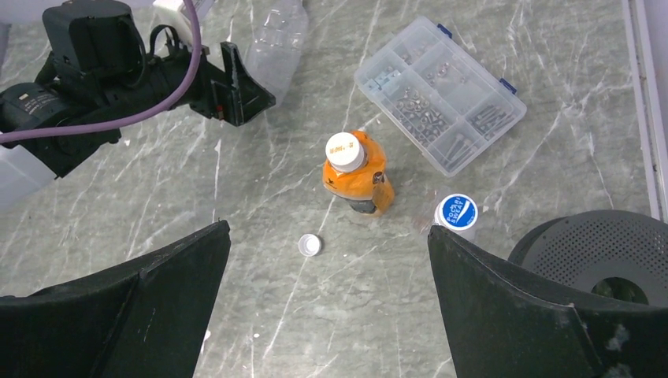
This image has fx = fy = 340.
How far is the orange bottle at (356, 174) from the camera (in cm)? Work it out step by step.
True span ≈ 5.8 cm
Edges: (323, 182), (384, 168)
Span in pixels = √((384 − 323)² + (182 − 168)²) = 63 px
Distance = focal length × true span ÷ span in pixels = 340 × 5.8 ÷ 63 = 31.3 cm
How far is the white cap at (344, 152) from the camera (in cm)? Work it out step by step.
True span ≈ 3.3 cm
Edges: (335, 135), (354, 169)
Span in pixels = √((354 − 335)² + (169 − 135)²) = 39 px
Distance = focal length × true span ÷ span in pixels = 340 × 3.3 ÷ 39 = 28.8 cm
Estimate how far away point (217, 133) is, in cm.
56.2
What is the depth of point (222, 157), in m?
0.553
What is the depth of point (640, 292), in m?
0.357
